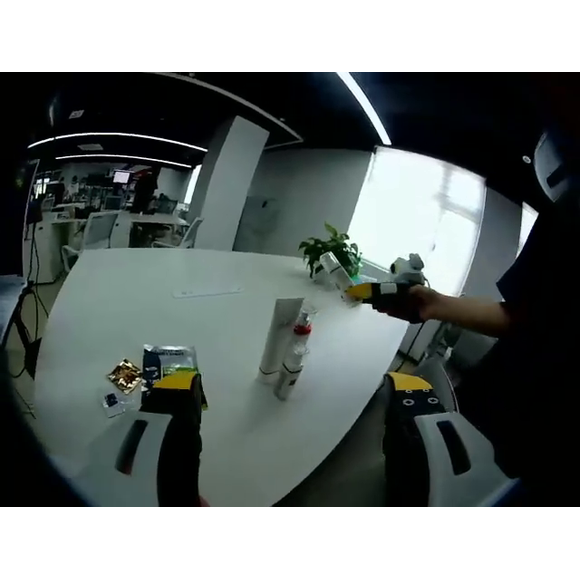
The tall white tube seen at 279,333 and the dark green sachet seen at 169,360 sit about 23.1cm from each other.
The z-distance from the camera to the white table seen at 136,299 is 42.6cm.
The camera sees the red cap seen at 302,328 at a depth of 34.0cm.
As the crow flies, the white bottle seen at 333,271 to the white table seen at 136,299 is 55.2cm.
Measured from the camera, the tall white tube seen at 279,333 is 30.7cm away.
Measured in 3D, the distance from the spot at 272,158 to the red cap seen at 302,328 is 433.0cm.
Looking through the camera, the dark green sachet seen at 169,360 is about 30.2cm away.
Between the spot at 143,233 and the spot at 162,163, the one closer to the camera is the spot at 143,233.
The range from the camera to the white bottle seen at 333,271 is 37.5cm.
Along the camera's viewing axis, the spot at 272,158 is 348.6cm out.
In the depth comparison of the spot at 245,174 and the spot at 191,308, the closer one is the spot at 191,308.
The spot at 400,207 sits 212.6cm from the camera.
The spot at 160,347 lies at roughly 32.2cm from the camera.
